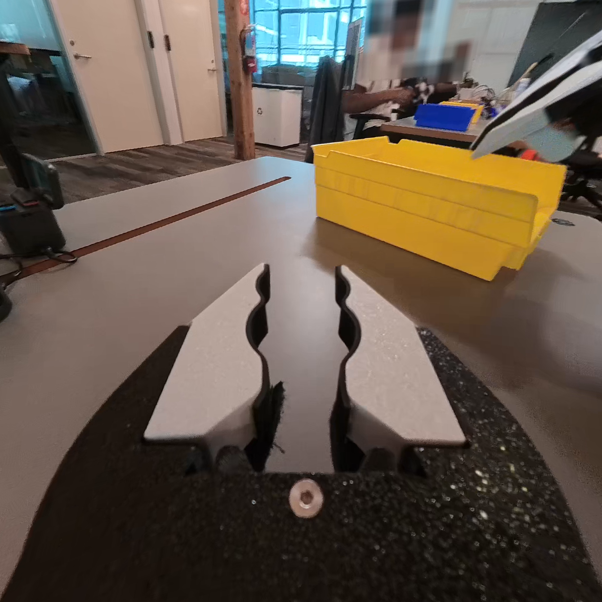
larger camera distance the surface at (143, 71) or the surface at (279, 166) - the surface at (143, 71)
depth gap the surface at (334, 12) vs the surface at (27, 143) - 1.71 m
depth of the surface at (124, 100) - 3.44 m
